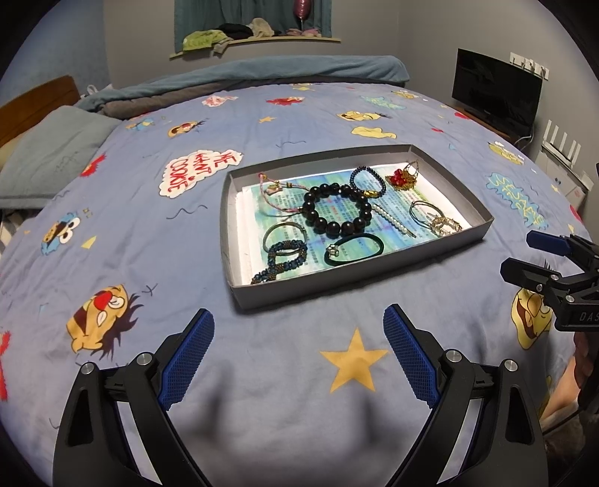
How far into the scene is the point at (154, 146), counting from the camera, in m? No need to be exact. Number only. 0.47
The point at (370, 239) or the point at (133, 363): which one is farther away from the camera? point at (370, 239)
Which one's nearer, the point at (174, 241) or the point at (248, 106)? point at (174, 241)
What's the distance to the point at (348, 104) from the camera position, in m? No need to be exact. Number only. 0.61
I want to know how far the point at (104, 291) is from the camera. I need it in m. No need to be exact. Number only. 0.19
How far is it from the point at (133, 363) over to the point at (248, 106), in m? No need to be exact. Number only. 0.76
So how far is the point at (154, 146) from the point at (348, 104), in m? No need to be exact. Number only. 0.58
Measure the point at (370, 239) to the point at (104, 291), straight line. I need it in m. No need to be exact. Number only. 0.31
